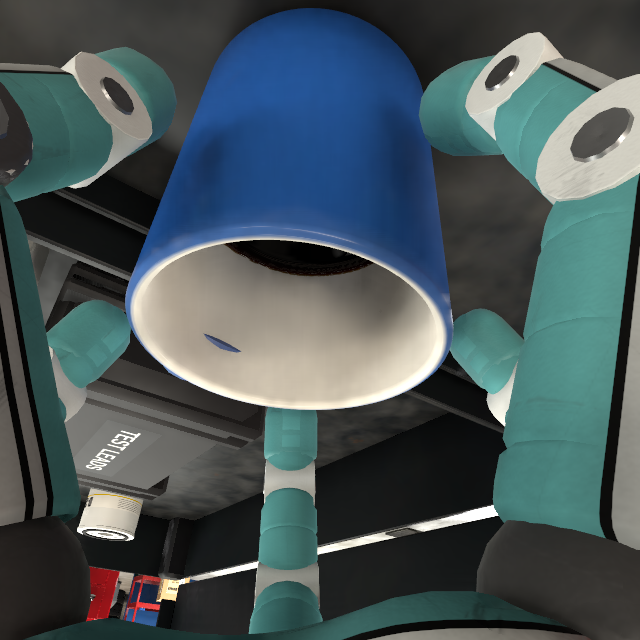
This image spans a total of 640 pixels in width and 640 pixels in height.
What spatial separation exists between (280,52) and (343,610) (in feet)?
1.807

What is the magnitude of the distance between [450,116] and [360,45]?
0.057 meters

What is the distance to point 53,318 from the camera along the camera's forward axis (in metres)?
0.242

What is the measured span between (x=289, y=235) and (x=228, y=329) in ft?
0.240

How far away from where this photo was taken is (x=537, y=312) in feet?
0.183

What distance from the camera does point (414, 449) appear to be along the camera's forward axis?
0.525m

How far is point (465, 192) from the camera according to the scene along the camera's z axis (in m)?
0.207

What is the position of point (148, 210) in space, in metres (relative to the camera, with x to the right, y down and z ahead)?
(-0.071, -0.046, 0.214)

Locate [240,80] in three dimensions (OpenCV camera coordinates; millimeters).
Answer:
(-21, -62, 133)

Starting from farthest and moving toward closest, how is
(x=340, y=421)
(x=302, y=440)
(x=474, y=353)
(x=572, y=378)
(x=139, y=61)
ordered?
(x=340, y=421) > (x=302, y=440) > (x=474, y=353) > (x=139, y=61) > (x=572, y=378)

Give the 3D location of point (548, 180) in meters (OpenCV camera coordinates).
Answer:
(0.029, -0.017, 0.064)

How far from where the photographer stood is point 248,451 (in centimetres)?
63.1

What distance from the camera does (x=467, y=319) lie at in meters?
0.151

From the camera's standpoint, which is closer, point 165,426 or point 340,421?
point 165,426

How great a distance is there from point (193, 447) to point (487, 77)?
257 millimetres

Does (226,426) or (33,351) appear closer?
(33,351)

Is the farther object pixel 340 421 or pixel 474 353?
pixel 340 421

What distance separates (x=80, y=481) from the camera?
36.6 centimetres

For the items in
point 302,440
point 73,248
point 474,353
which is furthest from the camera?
point 73,248

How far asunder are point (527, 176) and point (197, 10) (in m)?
0.126

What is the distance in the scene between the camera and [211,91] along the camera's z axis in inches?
5.61

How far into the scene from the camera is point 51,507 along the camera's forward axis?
44 millimetres
